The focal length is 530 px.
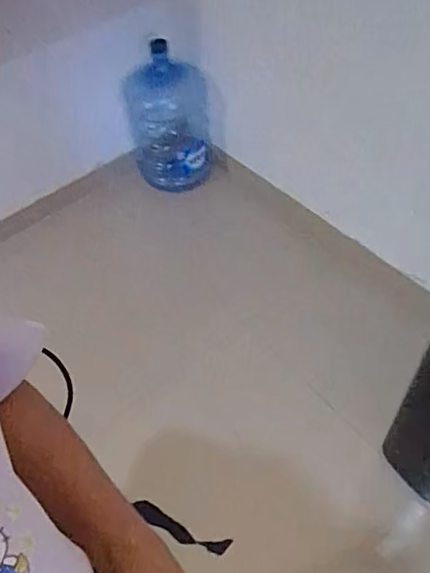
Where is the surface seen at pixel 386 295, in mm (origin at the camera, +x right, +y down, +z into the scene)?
(406, 21, 1256)

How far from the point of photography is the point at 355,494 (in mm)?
1370

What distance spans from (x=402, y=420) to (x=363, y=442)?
0.886 ft

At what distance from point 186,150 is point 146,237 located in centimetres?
34.5

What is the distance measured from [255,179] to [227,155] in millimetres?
136

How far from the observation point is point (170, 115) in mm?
1813

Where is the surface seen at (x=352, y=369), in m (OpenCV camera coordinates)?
(0.353, 0.213, 1.367)

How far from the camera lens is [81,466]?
32.1 centimetres

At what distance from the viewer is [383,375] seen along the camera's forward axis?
1331 millimetres

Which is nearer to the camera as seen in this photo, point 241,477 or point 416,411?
point 416,411

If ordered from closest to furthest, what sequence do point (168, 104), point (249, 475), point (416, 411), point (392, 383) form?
point (416, 411)
point (392, 383)
point (249, 475)
point (168, 104)

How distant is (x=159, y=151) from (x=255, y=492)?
4.036 feet

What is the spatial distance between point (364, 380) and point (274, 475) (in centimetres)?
36.5

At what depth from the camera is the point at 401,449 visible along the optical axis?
115.8cm

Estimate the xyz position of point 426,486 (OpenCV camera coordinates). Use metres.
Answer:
(0.459, 0.433, 1.152)

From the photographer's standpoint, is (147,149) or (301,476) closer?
(301,476)

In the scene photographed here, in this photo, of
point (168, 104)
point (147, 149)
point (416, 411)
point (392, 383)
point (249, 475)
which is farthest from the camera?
point (147, 149)

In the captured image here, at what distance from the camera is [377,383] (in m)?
1.33

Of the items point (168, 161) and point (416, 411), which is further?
point (168, 161)

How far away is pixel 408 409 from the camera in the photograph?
3.626ft

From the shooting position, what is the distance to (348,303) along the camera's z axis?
1.31 m

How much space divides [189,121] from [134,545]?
1.68 m

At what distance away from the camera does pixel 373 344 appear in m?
1.31
